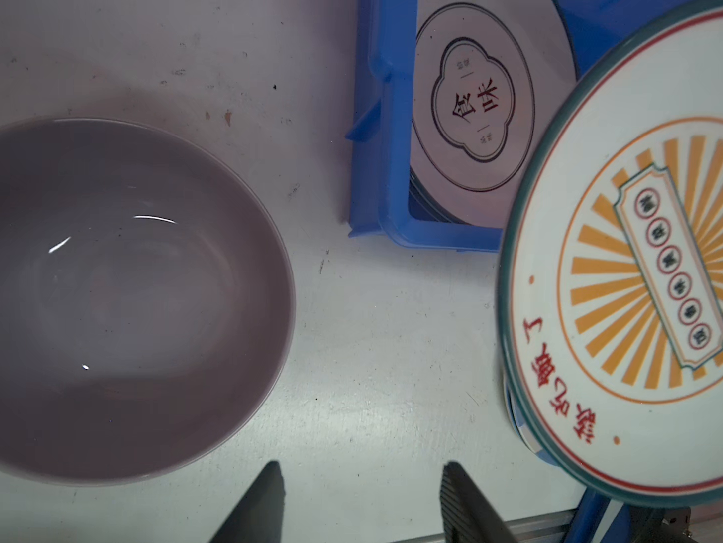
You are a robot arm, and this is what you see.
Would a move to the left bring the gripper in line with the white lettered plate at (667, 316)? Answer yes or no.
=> No.
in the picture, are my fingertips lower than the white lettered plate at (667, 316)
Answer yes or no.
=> Yes.
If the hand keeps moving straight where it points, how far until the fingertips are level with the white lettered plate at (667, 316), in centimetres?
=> 7.3 centimetres.
